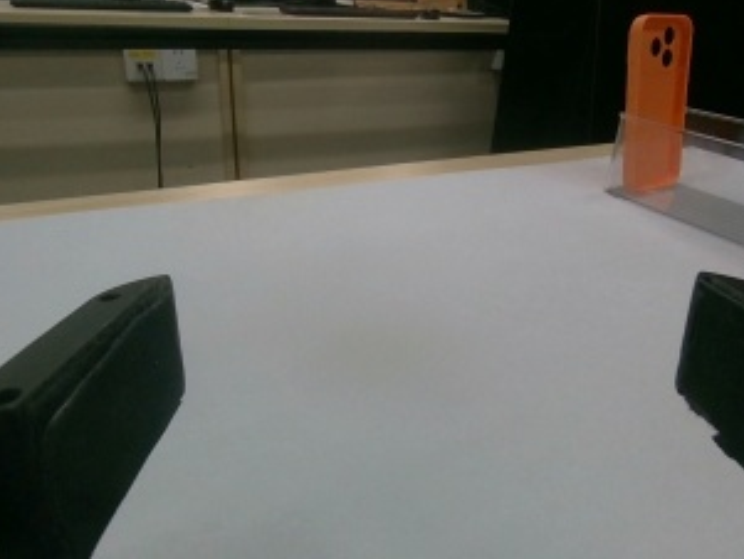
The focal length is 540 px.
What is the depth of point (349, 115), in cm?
166.9
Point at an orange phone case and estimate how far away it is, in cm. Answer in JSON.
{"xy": [661, 33], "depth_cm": 47.4}
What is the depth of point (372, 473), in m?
0.20
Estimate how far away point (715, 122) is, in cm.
48.1
